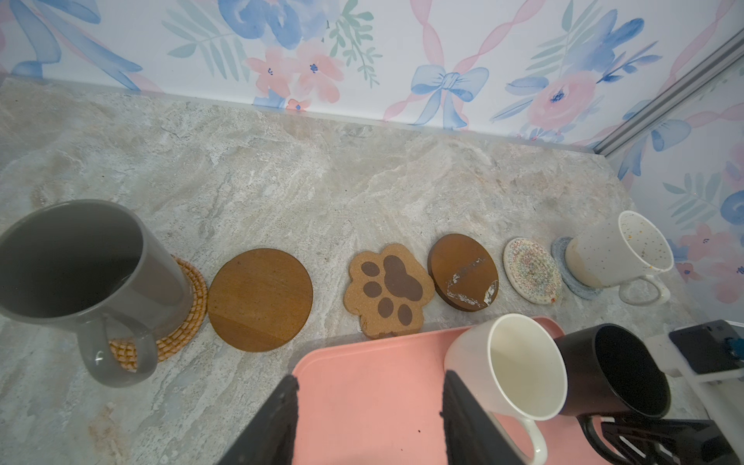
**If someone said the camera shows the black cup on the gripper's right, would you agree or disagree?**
agree

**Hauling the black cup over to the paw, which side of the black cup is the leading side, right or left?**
left

